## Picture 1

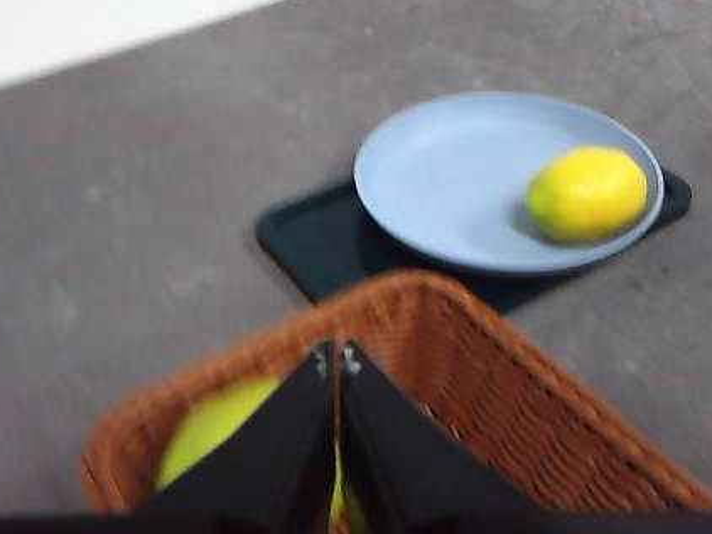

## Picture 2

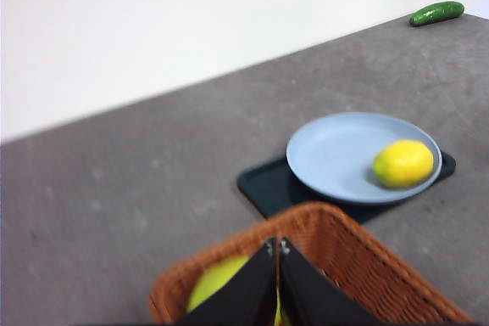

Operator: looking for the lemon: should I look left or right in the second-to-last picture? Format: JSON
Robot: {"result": "right"}
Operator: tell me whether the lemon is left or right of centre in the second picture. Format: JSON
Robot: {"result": "right"}
